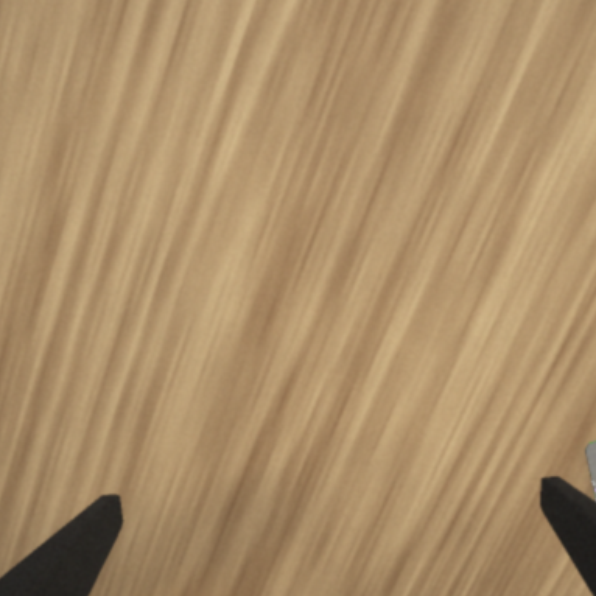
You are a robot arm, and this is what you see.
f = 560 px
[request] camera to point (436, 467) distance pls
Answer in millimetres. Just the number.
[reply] 184
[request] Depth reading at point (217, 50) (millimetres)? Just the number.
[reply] 164
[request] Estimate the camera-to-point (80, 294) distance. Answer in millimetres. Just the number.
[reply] 179
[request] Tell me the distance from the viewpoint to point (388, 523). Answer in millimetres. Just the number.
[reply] 189
